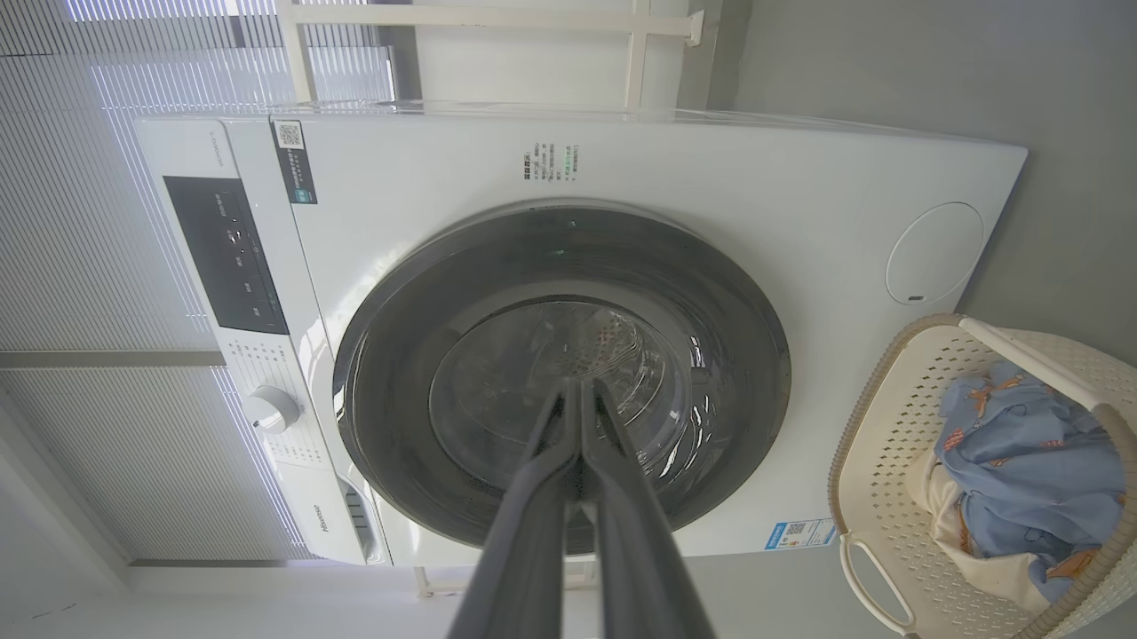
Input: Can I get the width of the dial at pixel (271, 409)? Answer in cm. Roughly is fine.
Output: Around 5 cm, I'd say.
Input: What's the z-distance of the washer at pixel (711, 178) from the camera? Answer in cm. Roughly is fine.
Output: Looks like 38 cm.
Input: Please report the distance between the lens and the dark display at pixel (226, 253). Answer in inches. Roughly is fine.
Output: The depth is 15 in.
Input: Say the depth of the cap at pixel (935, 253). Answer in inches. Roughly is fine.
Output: 17 in from the camera.
